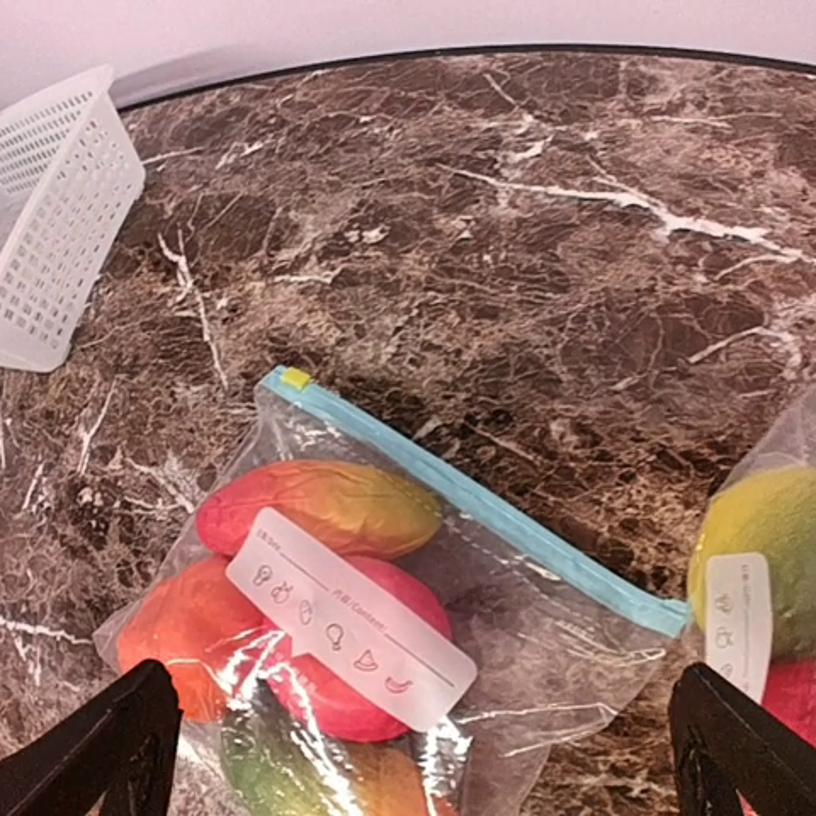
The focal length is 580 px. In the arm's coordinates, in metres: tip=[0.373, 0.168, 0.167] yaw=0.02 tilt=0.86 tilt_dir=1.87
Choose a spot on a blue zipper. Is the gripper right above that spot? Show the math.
Blue zipper: pixel (660, 616)
Spot straight below the gripper: (534, 655)
Error right in the image ≈ 0.053 m
Error up in the image ≈ 0.013 m
Image right, in the arm's axes = (cos(yaw), sin(yaw)) = (cos(0.02), sin(0.02)) = (1.000, 0.020)
Image up, in the arm's axes = (-sin(yaw), cos(yaw)) = (-0.020, 1.000)
Move = error right × image right + error up × image up = 0.053 × (1.000, 0.020) + 0.013 × (-0.020, 1.000) = (0.053, 0.014) m
New position = tip + move = (0.373, 0.168) + (0.053, 0.014) = (0.426, 0.182) m
Length of the move = √(0.053² + 0.014²) = 0.055 m
Lined up (within 0.02 m)? 0.055 ≥ 0.02, so no
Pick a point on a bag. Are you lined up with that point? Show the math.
Bag: pixel (379, 645)
Spot straight below the gripper: (534, 655)
Error right in the image ≈ -0.045 m
Error up in the image ≈ 0.007 m
Image right, in the arm's axes = (cos(yaw), sin(yaw)) = (cos(0.02), sin(0.02)) = (1.000, 0.020)
Image up, in the arm's axes = (-sin(yaw), cos(yaw)) = (-0.020, 1.000)
Move = error right × image right + error up × image up = -0.045 × (1.000, 0.020) + 0.007 × (-0.020, 1.000) = (-0.045, 0.006) m
New position = tip + move = (0.373, 0.168) + (-0.045, 0.006) = (0.328, 0.174) m
Length of the move = √((-0.045)² + 0.006²) = 0.045 m
Lined up (within 0.02 m)? 0.045 ≥ 0.02, so no
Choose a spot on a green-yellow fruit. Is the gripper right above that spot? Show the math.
Green-yellow fruit: pixel (776, 514)
Spot straight below the gripper: (534, 655)
Error right in the image ≈ 0.087 m
Error up in the image ≈ 0.039 m
Image right, in the arm's axes = (cos(yaw), sin(yaw)) = (cos(0.02), sin(0.02)) = (1.000, 0.020)
Image up, in the arm's axes = (-sin(yaw), cos(yaw)) = (-0.020, 1.000)
Move = error right × image right + error up × image up = 0.087 × (1.000, 0.020) + 0.039 × (-0.020, 1.000) = (0.086, 0.041) m
New position = tip + move = (0.373, 0.168) + (0.086, 0.041) = (0.459, 0.209) m
Length of the move = √(0.086² + 0.041²) = 0.095 m
Lined up (within 0.02 m)? 0.095 ≥ 0.02, so no
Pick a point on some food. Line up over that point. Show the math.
Food: pixel (194, 624)
Spot straight below the gripper: (534, 655)
Error right in the image ≈ -0.123 m
Error up in the image ≈ 0.010 m
Image right, in the arm's axes = (cos(yaw), sin(yaw)) = (cos(0.02), sin(0.02)) = (1.000, 0.020)
Image up, in the arm's axes = (-sin(yaw), cos(yaw)) = (-0.020, 1.000)
Move = error right × image right + error up × image up = -0.123 × (1.000, 0.020) + 0.010 × (-0.020, 1.000) = (-0.123, 0.008) m
New position = tip + move = (0.373, 0.168) + (-0.123, 0.008) = (0.250, 0.176) m
Length of the move = √((-0.123)² + 0.008²) = 0.123 m
Lined up before the move (within 0.02 m)? 0.123 ≥ 0.02, so no
